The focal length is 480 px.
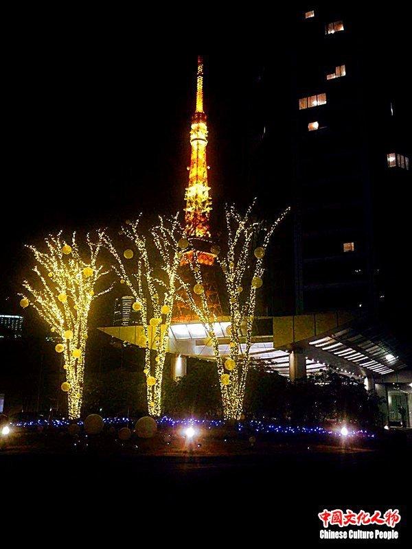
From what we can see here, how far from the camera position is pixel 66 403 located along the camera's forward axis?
32188mm

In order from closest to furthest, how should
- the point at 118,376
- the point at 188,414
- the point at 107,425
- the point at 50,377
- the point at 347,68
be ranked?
the point at 107,425 < the point at 188,414 < the point at 118,376 < the point at 50,377 < the point at 347,68

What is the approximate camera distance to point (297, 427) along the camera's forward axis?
1811 cm

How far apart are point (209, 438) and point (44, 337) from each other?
69.3 feet

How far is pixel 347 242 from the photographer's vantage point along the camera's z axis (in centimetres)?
4497

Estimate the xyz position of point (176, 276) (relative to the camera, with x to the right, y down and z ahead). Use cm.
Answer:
(-140, 8, 2308)

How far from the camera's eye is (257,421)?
19078 mm

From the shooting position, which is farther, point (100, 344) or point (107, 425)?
point (100, 344)

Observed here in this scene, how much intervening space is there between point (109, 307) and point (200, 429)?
16.5 meters

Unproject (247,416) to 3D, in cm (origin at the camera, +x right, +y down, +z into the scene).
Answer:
(177, 604, 2048)

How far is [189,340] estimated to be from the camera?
33.4 m

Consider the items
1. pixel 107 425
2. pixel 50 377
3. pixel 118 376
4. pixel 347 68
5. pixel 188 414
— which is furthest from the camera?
pixel 347 68

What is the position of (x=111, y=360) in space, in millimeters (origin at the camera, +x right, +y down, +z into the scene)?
(-6771, 6180, 34469)

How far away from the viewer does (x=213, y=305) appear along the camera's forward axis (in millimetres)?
32500

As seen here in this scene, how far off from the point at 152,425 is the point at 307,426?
22.8ft

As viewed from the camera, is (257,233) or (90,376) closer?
(90,376)

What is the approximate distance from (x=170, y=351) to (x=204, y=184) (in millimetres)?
22810

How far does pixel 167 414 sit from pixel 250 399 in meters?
4.08

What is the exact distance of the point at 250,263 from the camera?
3706 centimetres

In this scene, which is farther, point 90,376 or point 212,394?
point 90,376

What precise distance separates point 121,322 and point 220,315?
6.46m

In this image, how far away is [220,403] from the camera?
2272cm

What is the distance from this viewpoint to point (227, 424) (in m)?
17.2
